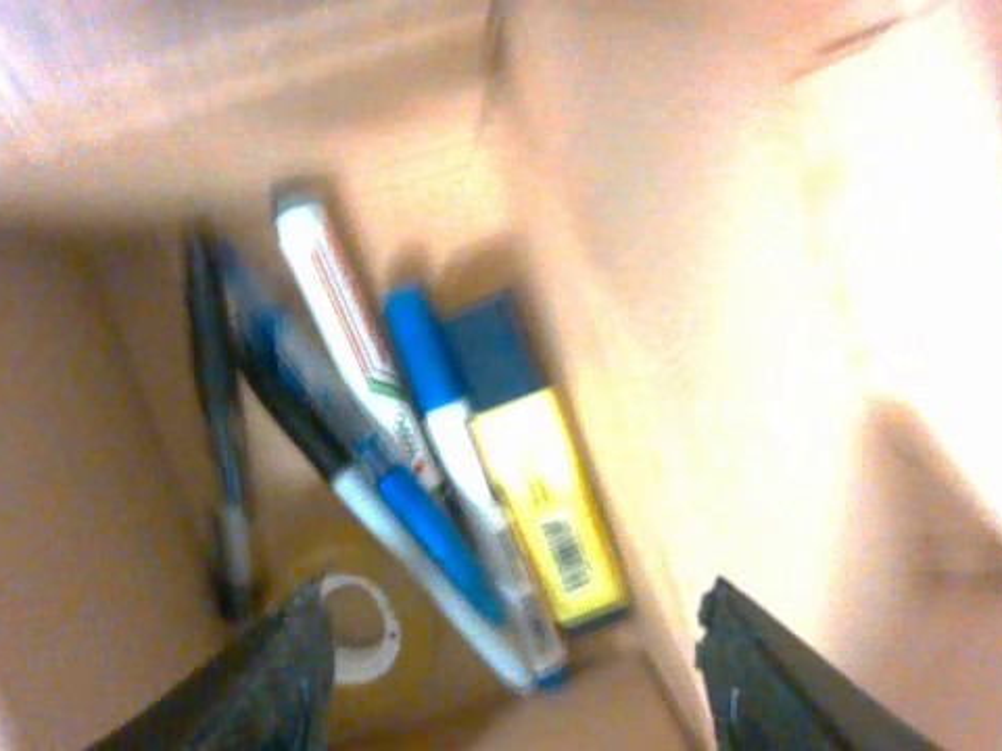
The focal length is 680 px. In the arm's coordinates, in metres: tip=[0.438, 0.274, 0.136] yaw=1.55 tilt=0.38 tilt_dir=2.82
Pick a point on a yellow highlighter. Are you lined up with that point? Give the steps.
Yellow highlighter: at (525, 447)
Spot straight below the gripper: (479, 459)
Error right in the image ≈ 0.014 m
Error up in the image ≈ 0.004 m
Image right, in the arm's axes = (cos(yaw), sin(yaw)) = (cos(1.55), sin(1.55)) = (0.021, 1.000)
Image up, in the arm's axes = (-sin(yaw), cos(yaw)) = (-1.000, 0.021)
Move = error right * image right + error up * image up = 0.014 * (0.021, 1.000) + 0.004 * (-1.000, 0.021) = (-0.004, 0.014) m
New position = tip + move = (0.438, 0.274) + (-0.004, 0.014) = (0.434, 0.288) m
Length of the move = sqrt((-0.004)^2 + 0.014^2) = 0.015 m
Lined up (within 0.02 m)? 0.015 < 0.02, so yes
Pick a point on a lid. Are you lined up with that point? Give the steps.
Lid: at (483, 330)
Spot straight below the gripper: (479, 459)
Error right in the image ≈ 0.001 m
Error up in the image ≈ 0.040 m
Image right, in the arm's axes = (cos(yaw), sin(yaw)) = (cos(1.55), sin(1.55)) = (0.021, 1.000)
Image up, in the arm's axes = (-sin(yaw), cos(yaw)) = (-1.000, 0.021)
Move = error right * image right + error up * image up = 0.001 * (0.021, 1.000) + 0.040 * (-1.000, 0.021) = (-0.040, 0.002) m
New position = tip + move = (0.438, 0.274) + (-0.040, 0.002) = (0.398, 0.276) m
Length of the move = sqrt((-0.040)^2 + 0.002^2) = 0.040 m
Lined up (within 0.02 m)? 0.040 >= 0.02, so no
